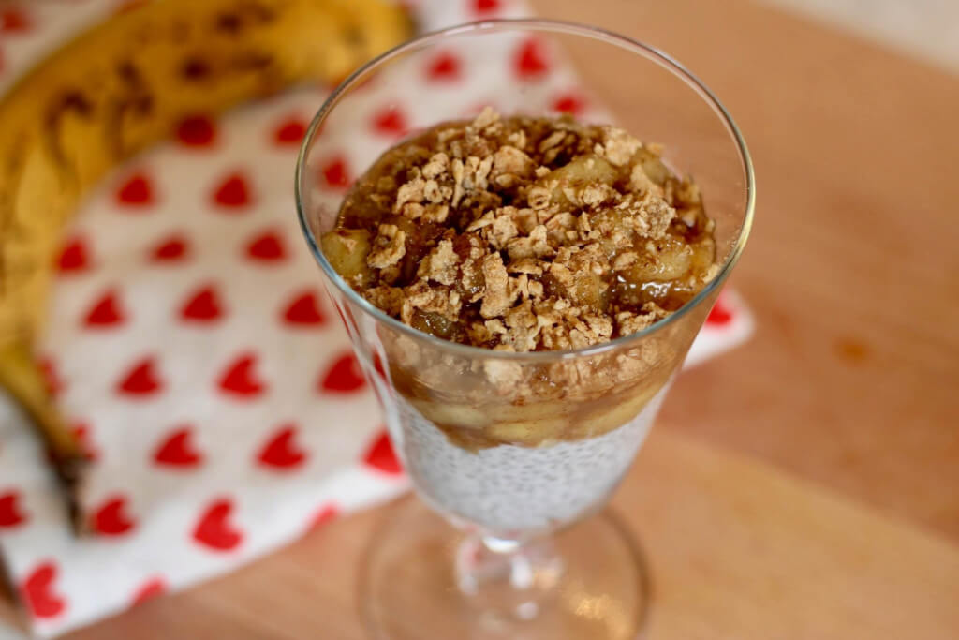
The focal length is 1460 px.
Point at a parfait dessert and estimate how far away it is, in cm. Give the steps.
Pixel: (522, 298)
Edge pixels: (513, 534), (530, 117)
Span in pixels = √((530 - 513)² + (534 - 117)²) = 417 px
Real span ≈ 7.3 cm
Distance from the camera = focal length × real span / span in pixels = 1460 × 7.3 / 417 = 25.6 cm
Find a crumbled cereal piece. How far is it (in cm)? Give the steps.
Pixel: (494, 287)
Edge pixels: (494, 253), (494, 317)
Span in pixels = 317 - 253 = 64 px
Real span ≈ 1.1 cm
Distance from the camera = focal length × real span / span in pixels = 1460 × 1.1 / 64 = 25.1 cm
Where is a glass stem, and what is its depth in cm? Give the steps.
Pixel: (508, 574)
Edge pixels: (455, 569), (558, 581)
Span in pixels = √((558 - 455)² + (581 - 569)²) = 104 px
Real span ≈ 2.5 cm
Distance from the camera = focal length × real span / span in pixels = 1460 × 2.5 / 104 = 35.1 cm
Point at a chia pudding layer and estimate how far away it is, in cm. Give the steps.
Pixel: (517, 473)
Edge pixels: (411, 477), (628, 468)
Span in pixels = √((628 - 411)² + (477 - 468)²) = 217 px
Real span ≈ 4.1 cm
Distance from the camera = focal length × real span / span in pixels = 1460 × 4.1 / 217 = 27.6 cm
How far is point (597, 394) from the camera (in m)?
0.245
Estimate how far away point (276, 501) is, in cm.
33.7
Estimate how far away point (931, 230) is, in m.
0.379
